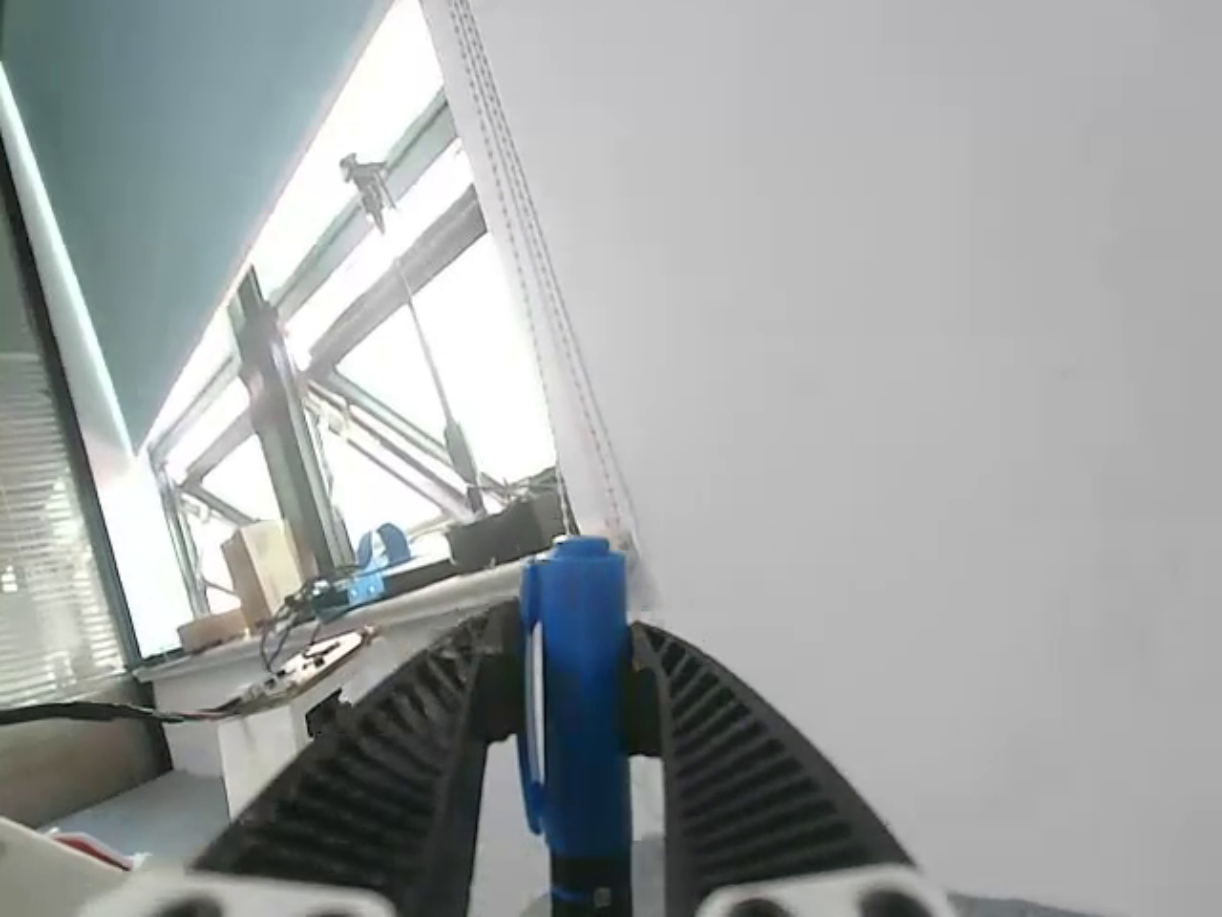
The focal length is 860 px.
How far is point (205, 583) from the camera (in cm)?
179.0
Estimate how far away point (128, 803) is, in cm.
166.1
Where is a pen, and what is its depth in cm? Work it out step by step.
Location: (575, 726)
Edges: (526, 725), (625, 725)
Span in pixels = 625 - 526 = 99 px
True span: about 1.4 cm
Depth = focal length * true span / span in pixels = 860 * 1.4 / 99 = 12.2 cm
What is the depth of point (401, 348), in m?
1.089
